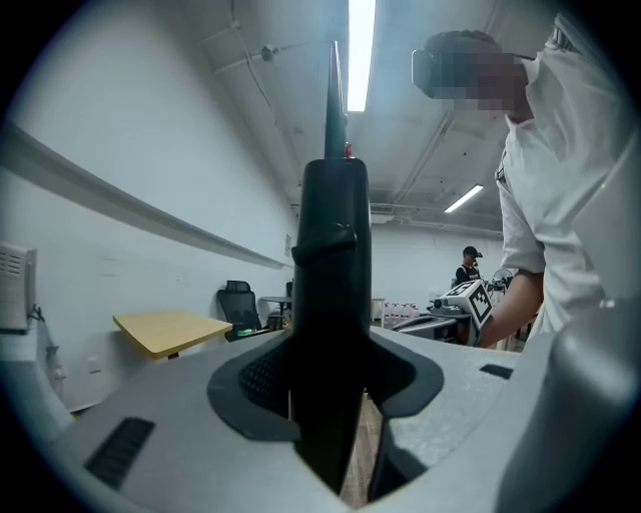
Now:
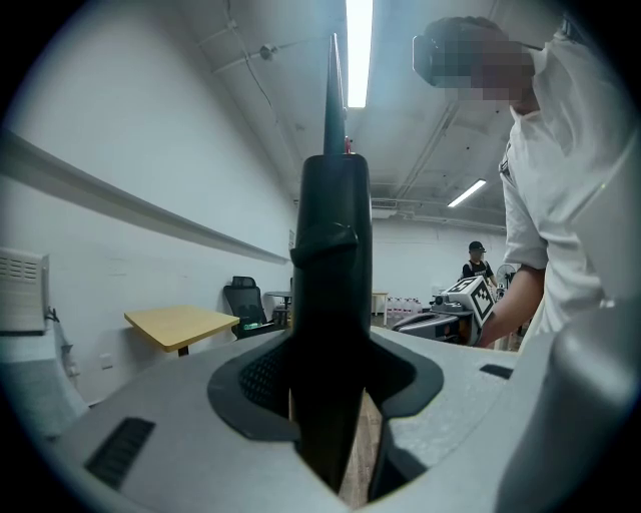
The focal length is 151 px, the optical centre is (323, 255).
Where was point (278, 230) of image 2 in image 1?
[275, 235]
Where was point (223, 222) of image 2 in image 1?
[219, 225]
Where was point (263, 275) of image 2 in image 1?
[259, 279]
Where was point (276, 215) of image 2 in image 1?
[273, 219]
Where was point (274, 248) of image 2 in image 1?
[271, 253]
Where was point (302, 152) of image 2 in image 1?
[301, 156]
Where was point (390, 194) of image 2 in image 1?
[387, 200]
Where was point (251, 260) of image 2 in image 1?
[247, 264]
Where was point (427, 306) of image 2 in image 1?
[424, 311]
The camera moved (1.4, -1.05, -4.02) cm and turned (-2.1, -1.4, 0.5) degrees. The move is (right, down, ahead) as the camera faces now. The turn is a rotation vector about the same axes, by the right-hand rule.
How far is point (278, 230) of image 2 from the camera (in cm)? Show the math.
Same point in image 1: (275, 235)
Lens distortion: small
Without the rotation = (275, 235) rotated by (2.1, 1.4, -0.5) degrees = (279, 230)
Shift in x = 279 - 278 = 1 px, too small to triangulate
Depth ≈ 321.0 cm
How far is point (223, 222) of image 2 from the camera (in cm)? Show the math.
Same point in image 1: (219, 225)
Lens distortion: too large to triangulate
Depth ≈ 163.4 cm
